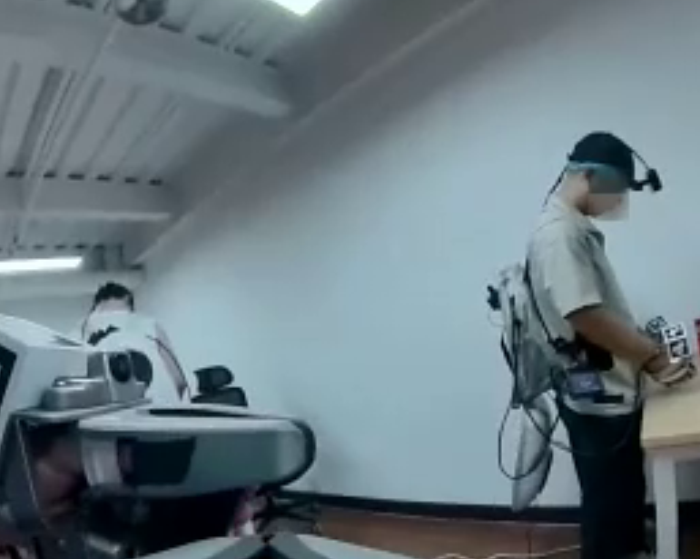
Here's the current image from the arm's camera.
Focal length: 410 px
Of pixel (442,216) and pixel (213,178), which has the smaller depth?
pixel (442,216)
Judging by depth only, is pixel (96,197) nearer to the viewer than pixel (472,164)?
no
Please tell me the depth of pixel (554,535) as seen from the camera.
1.74 m
Pixel (355,347) — depth?
2.55 m
How much distance lies between pixel (554,535) and pixel (330,301), point to point?
1.83 m
What's the depth of pixel (330,301) in this frame?
2.65 m
Distance between pixel (472,164) and pixel (355,347) please
1.25 m
